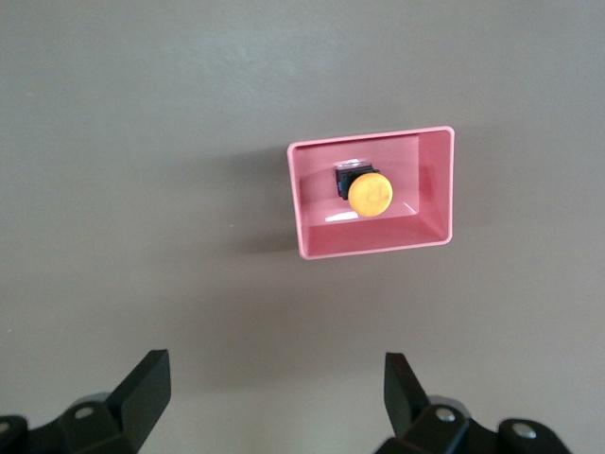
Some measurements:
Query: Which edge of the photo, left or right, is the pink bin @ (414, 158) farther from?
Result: Left
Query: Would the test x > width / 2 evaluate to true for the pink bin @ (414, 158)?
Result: Yes
